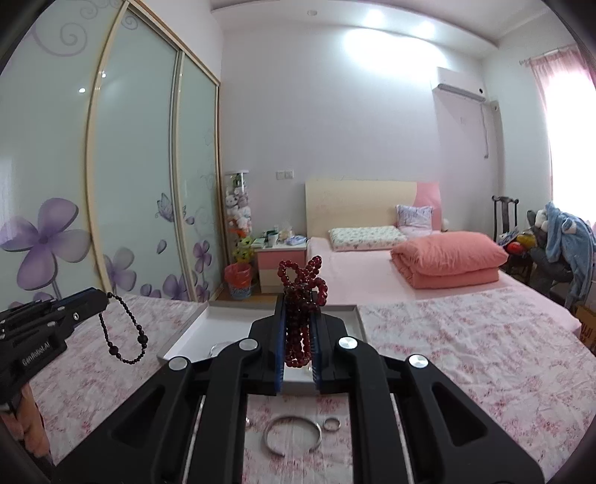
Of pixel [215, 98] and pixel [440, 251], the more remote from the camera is pixel [215, 98].
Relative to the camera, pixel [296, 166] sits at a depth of 224.5 centimetres.
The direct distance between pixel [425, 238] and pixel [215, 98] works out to 239.1 centimetres.
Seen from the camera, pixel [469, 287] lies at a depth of 105.8 centimetres.
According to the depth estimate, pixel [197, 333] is 40.4 centimetres from the camera.
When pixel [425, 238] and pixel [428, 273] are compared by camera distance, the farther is pixel [425, 238].
